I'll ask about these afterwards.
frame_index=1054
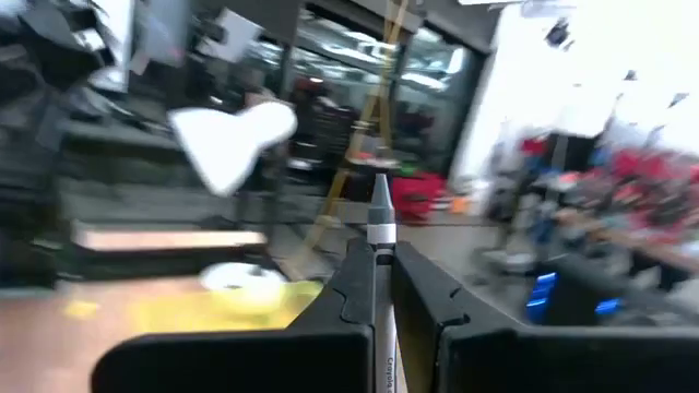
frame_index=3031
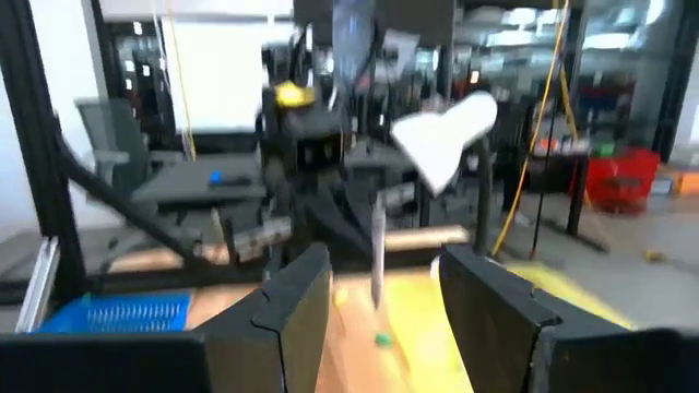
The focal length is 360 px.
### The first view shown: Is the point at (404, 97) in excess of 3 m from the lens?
Yes

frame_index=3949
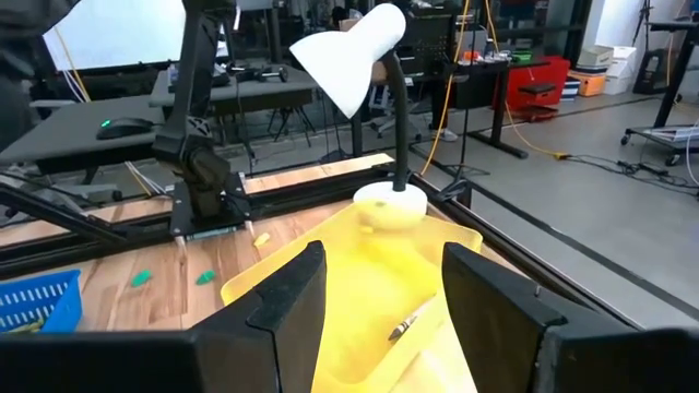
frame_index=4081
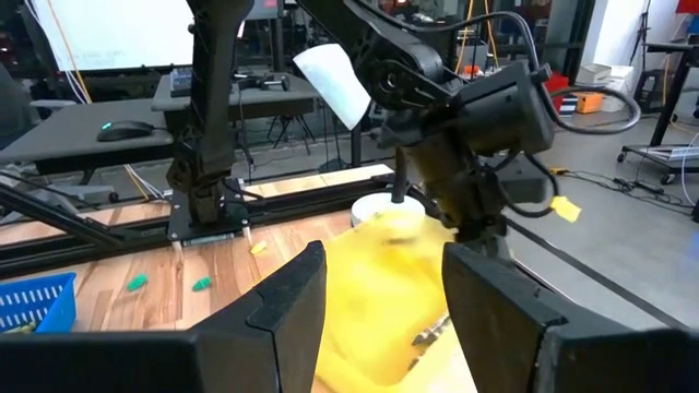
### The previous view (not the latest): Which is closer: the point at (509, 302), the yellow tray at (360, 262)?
point at (509, 302)

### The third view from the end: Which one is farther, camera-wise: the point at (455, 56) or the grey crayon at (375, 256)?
point at (455, 56)

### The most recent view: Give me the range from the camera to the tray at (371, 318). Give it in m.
0.42

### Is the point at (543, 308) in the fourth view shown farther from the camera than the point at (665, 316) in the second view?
No

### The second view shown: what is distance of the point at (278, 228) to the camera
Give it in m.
0.29

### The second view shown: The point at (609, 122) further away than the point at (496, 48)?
Yes

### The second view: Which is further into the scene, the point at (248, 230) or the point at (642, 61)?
point at (642, 61)

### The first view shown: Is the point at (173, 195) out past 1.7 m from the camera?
Yes

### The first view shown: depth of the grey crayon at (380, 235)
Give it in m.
0.10

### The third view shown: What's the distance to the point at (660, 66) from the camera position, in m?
4.35

